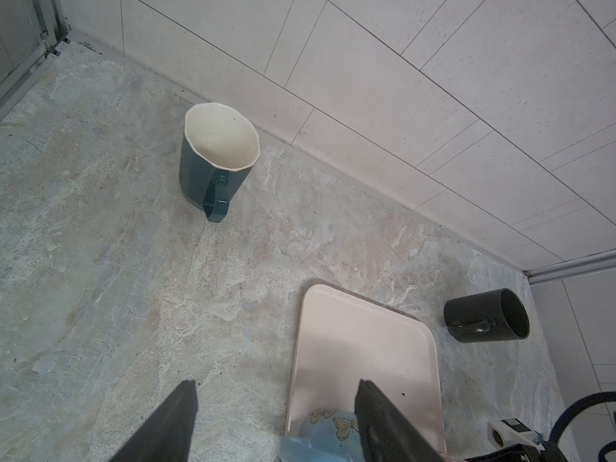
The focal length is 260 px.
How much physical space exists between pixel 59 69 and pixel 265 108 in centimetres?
29.3

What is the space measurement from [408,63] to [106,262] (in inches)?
18.45

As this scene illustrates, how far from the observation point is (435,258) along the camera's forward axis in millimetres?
600

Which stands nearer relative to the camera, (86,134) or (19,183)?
(19,183)

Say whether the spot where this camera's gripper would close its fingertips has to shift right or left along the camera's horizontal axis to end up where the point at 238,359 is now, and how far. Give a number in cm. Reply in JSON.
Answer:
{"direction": "left", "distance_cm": 7.4}

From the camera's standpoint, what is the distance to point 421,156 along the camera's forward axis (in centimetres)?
53.3

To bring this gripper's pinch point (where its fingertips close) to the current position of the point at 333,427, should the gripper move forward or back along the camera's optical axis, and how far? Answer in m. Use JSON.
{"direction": "forward", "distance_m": 0.184}

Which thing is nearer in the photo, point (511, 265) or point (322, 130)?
point (322, 130)

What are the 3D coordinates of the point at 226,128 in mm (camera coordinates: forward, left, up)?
(313, 102, 117)

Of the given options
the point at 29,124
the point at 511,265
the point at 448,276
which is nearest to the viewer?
the point at 29,124

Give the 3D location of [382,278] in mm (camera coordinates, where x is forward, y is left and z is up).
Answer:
(488, -132, -84)

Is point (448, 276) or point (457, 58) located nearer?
point (457, 58)

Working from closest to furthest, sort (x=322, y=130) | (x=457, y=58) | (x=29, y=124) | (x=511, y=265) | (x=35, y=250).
(x=35, y=250), (x=29, y=124), (x=457, y=58), (x=322, y=130), (x=511, y=265)

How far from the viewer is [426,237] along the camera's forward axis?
0.613 m

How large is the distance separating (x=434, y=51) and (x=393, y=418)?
1.458 feet

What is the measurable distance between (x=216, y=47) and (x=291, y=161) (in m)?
0.198

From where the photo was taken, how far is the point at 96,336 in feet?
0.771

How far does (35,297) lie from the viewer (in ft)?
0.721

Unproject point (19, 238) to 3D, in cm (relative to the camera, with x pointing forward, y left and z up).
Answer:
(23.0, 29.7, -0.6)

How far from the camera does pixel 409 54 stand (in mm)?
392

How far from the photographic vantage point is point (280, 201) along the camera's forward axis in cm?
43.1

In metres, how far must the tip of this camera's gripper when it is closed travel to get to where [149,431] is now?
0.042

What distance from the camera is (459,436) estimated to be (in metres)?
0.442

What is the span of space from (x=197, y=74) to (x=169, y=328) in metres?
0.379

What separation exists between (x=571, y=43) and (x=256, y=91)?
0.416m

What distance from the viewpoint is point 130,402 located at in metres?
0.230

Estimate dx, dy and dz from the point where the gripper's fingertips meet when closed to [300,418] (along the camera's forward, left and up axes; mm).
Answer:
(221, -3, -162)
